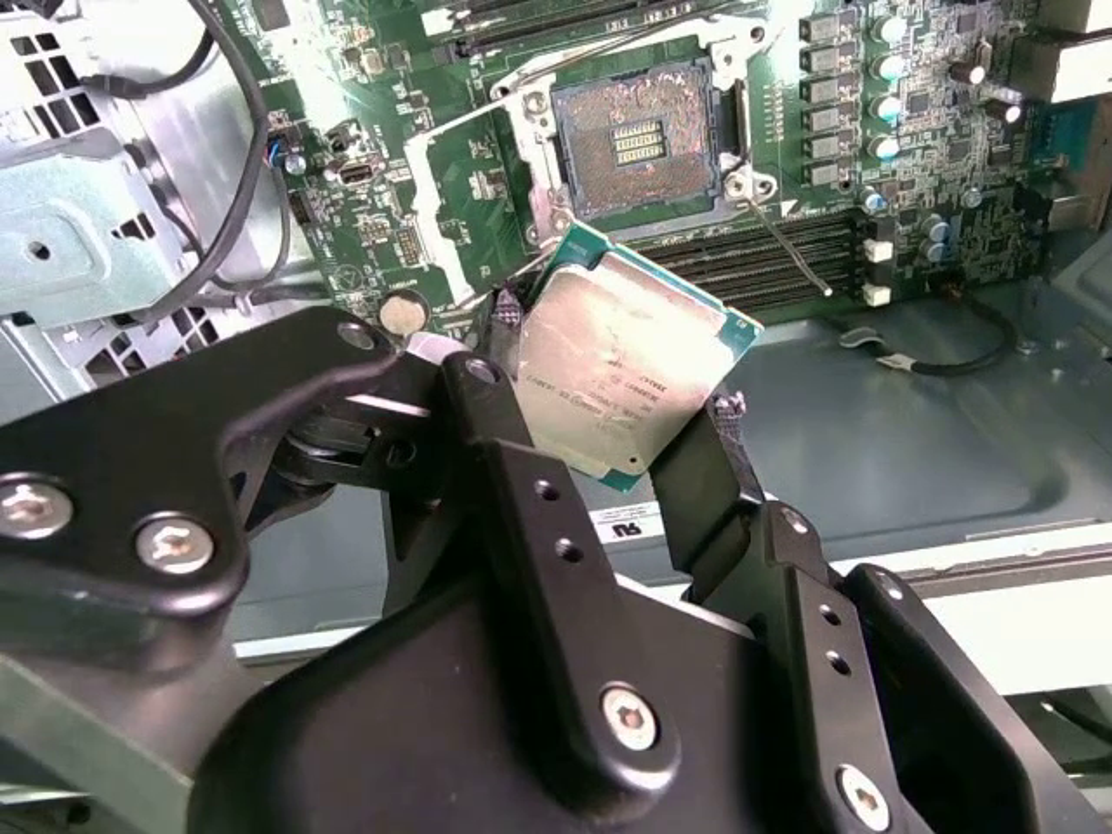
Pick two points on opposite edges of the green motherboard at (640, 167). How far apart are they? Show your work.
Real size ≈ 30.1 cm
Opposite edges: (287, 167), (1052, 167)
Size in the image = 1052 - 287 = 765 px
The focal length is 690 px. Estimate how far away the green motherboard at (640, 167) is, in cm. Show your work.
Depth = focal length * real size / size in the image = 690 * 30.1 / 765 = 27.1 cm
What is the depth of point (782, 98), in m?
0.257
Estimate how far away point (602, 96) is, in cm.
25.4
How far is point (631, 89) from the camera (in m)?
0.253
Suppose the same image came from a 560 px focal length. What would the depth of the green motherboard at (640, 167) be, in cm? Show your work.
Depth = focal length * real size / size in the image = 560 * 30.1 / 765 = 22.0 cm
